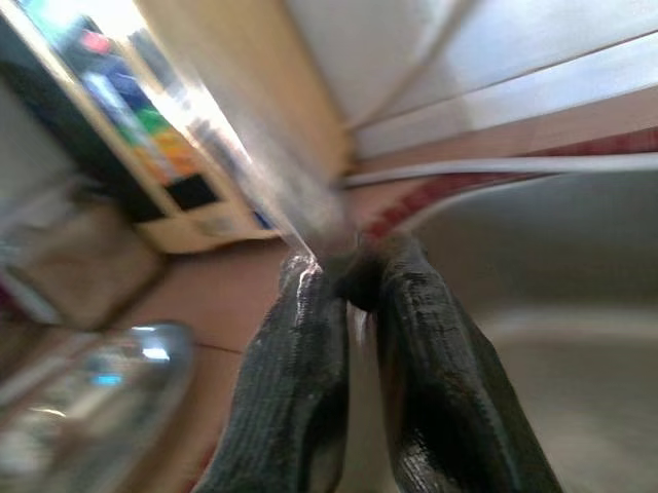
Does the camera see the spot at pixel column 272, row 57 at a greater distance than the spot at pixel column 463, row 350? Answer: yes
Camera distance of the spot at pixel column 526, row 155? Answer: approximately 0.305 m
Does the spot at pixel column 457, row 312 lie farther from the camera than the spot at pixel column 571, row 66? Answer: no
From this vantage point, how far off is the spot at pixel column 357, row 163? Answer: approximately 0.442 m
